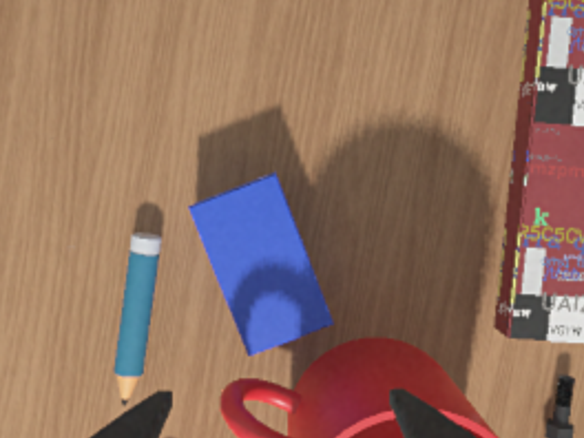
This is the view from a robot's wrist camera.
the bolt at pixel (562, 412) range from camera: 32 centimetres
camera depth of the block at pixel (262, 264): 29 centimetres
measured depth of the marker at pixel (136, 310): 31 centimetres
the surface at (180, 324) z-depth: 32 centimetres
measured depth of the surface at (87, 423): 32 centimetres
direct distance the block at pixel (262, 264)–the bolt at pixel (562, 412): 17 centimetres
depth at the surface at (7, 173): 31 centimetres
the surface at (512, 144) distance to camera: 32 centimetres
